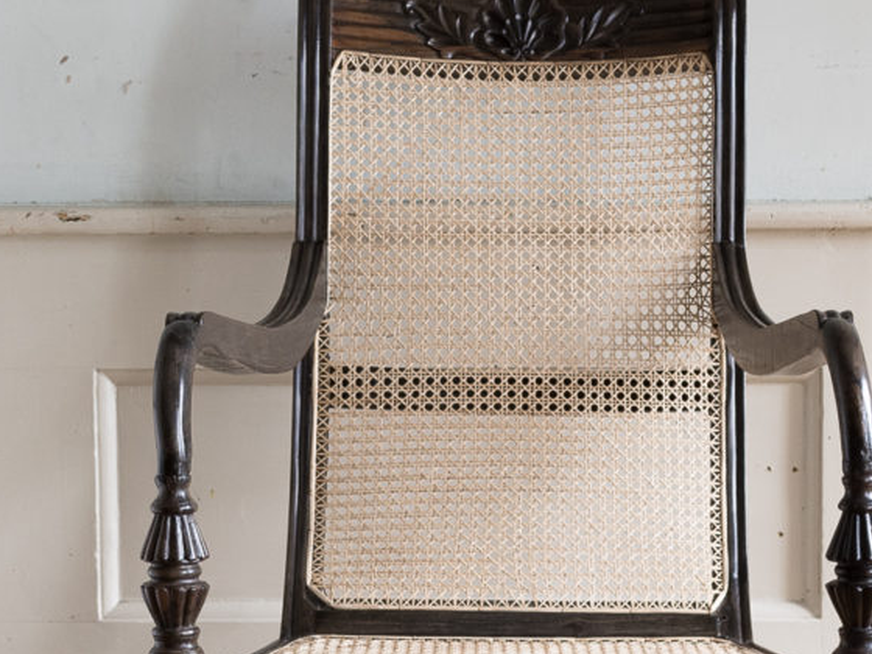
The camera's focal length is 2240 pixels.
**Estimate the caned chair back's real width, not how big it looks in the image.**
0.41 metres

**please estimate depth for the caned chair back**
2.31 metres

